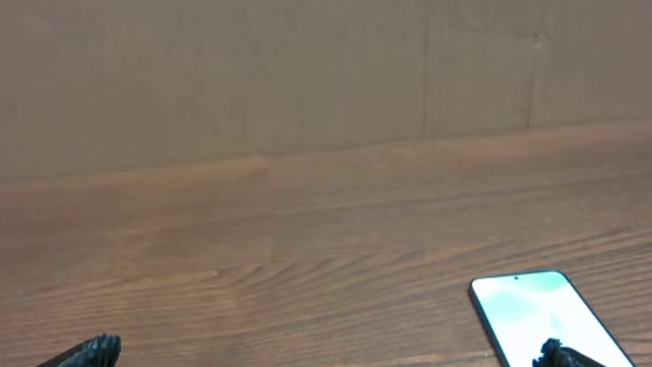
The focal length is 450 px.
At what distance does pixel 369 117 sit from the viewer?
1.967ft

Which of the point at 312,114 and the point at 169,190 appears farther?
the point at 312,114

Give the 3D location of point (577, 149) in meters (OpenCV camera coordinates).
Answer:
(0.311, -0.042, 0.549)

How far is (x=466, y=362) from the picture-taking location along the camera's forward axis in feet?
0.941

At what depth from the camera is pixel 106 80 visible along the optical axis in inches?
22.15

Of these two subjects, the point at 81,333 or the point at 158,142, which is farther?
the point at 158,142

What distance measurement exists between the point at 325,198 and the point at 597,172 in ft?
0.999

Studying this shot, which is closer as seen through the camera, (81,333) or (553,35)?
(81,333)

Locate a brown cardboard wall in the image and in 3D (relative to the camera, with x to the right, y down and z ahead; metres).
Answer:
(304, 55), at (-0.026, -0.158, 0.563)

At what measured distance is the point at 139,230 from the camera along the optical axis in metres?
0.471

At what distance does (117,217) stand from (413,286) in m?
0.338

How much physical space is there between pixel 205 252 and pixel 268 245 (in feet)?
0.198

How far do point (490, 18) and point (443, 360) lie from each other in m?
0.435

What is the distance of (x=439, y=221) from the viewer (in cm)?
43.4

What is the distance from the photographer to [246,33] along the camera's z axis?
0.549 meters

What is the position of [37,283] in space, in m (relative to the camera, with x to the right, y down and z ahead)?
(-0.264, 0.092, 0.405)

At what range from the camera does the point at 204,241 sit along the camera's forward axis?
0.441m

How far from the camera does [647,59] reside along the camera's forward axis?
0.585m
